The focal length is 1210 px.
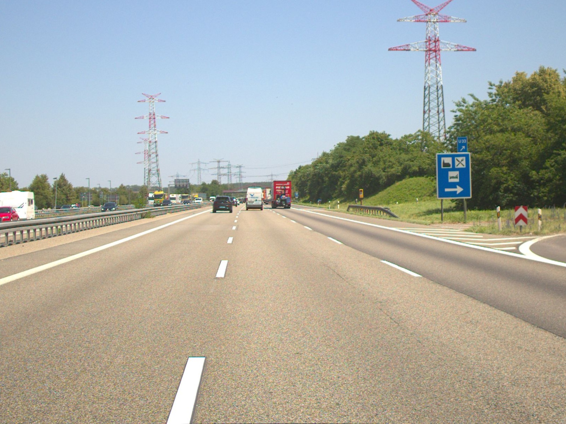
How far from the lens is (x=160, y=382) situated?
986cm

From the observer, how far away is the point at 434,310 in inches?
634

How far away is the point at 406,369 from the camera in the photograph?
34.7 ft

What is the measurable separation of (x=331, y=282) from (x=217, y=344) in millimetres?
8573

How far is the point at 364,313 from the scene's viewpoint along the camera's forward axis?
1569 cm

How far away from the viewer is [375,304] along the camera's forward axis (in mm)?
16872

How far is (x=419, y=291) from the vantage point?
1930 cm

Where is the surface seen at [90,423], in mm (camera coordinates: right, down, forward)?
(-1277, 1398, 8044)

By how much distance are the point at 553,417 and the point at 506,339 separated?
4.46 metres

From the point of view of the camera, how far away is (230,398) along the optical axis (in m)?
9.12

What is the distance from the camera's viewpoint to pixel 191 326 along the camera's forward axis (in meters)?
14.1

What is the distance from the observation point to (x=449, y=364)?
1102 centimetres

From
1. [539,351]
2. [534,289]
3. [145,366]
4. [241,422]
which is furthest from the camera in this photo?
[534,289]

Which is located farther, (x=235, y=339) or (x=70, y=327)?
(x=70, y=327)

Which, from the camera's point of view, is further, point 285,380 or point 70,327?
point 70,327

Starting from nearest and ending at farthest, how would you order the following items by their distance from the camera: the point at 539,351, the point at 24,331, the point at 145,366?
the point at 145,366 → the point at 539,351 → the point at 24,331

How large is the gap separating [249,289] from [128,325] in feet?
18.5

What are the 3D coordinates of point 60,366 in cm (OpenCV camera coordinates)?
(-197, 136, 1073)

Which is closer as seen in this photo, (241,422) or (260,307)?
(241,422)

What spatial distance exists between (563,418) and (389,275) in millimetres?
14688

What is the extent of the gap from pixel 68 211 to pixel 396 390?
44.0 m

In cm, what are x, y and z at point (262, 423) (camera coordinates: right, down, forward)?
(-14, 142, 818)

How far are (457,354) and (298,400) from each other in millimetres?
3071
